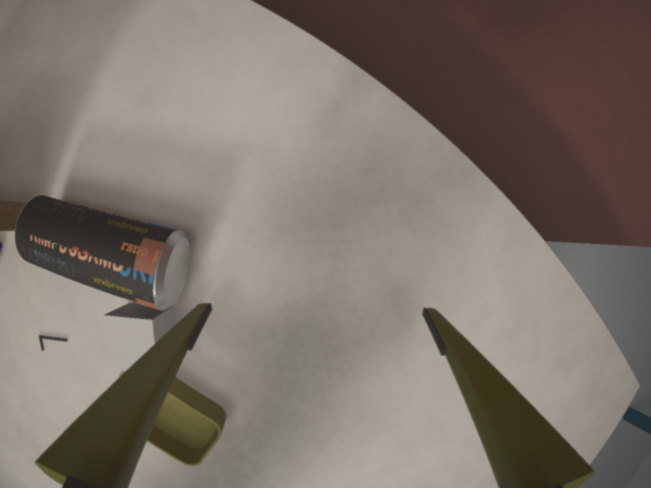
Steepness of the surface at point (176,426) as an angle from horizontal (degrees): 0
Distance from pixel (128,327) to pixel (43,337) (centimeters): 13.2
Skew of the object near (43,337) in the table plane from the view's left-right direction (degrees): 2
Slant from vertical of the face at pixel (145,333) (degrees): 90
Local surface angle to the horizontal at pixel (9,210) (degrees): 90
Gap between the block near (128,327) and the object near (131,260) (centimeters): 0.5
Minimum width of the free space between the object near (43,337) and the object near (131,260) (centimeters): 6.8
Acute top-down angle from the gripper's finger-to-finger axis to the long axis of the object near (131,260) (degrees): 12
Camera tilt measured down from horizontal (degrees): 83
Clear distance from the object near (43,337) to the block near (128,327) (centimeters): 7.1
